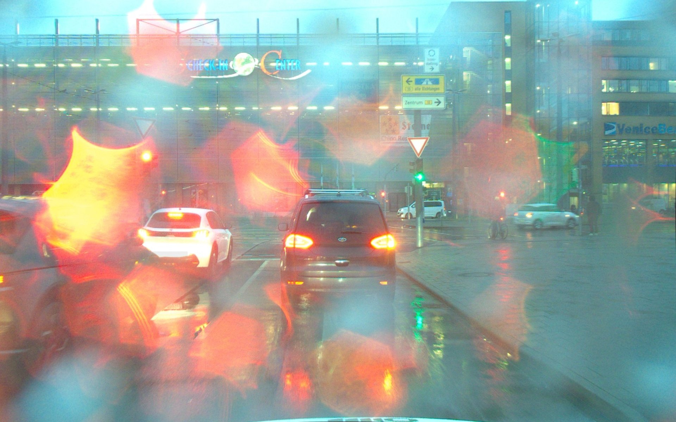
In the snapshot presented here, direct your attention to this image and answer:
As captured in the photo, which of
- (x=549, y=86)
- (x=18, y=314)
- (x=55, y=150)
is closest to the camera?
(x=18, y=314)

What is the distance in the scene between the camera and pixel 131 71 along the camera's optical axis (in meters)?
19.6

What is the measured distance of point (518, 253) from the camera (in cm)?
1628

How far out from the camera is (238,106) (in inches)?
2976

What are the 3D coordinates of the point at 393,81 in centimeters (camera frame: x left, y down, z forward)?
(-186, -450, 2129)

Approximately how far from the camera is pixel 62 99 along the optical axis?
75.4 m

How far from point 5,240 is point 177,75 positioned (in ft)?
55.0

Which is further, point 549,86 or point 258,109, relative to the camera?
point 258,109

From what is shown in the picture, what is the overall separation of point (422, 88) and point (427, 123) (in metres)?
55.7

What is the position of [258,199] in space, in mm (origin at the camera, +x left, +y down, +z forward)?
(11422, -1039, 76139)

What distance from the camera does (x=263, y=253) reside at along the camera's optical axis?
8149 mm

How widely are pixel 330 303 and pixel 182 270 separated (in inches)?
197

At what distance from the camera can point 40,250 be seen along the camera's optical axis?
14.9 feet

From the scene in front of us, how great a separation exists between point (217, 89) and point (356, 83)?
5816cm

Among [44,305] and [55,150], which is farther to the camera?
[55,150]

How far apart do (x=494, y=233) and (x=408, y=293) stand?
60.0ft

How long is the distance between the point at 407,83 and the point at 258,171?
56103 millimetres

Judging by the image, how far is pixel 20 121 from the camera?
75.1 m

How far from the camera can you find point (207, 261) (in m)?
12.1

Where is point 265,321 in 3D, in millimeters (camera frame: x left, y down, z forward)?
(1083, 1514, 7881)

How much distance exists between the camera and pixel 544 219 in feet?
111

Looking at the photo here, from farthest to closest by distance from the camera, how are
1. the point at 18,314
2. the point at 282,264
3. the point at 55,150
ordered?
the point at 55,150 → the point at 282,264 → the point at 18,314

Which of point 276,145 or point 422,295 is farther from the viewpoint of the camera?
point 276,145
